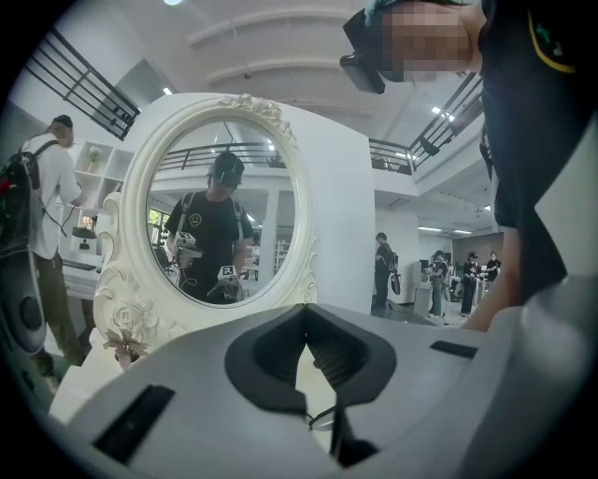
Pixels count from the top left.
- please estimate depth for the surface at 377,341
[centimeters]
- 5.3 centimeters or so.
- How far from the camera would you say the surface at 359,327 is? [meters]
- Roughly 0.065 meters from the viewpoint.
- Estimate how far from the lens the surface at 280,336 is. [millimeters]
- Estimated at 74 millimeters.
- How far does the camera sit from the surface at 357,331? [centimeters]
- Close to 6.2 centimeters.
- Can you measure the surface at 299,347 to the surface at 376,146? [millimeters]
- Somewhere around 2629 millimeters.
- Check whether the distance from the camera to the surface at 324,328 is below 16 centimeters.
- yes
